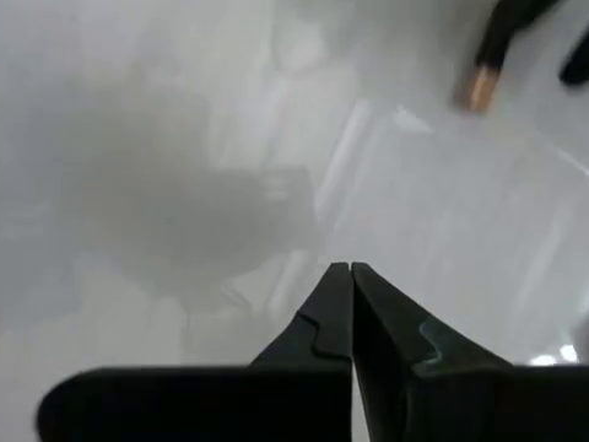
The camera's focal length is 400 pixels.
**Question:** What is the depth value of point (495, 233) (inches)? Round it. Number only.
**Answer:** 6

**Question:** How far is point (324, 179) from where the picture was taken (inches)? Round it. Number only.
**Answer:** 5

**Question:** What depth does the camera see point (101, 225) at (inches)? Round it. Number only.
**Answer:** 5

**Question:** Estimate depth: point (341, 246). In inches, please. Round it. Number only.
**Answer:** 6

**Question:** Not the pixel distance, the real one: how far is point (404, 322) from point (495, 233) (inches)? Round it. Number only.
**Answer:** 4

**Question:** Point (404, 322) is how far from the camera (inches)? Round it. Number only.
**Answer:** 3

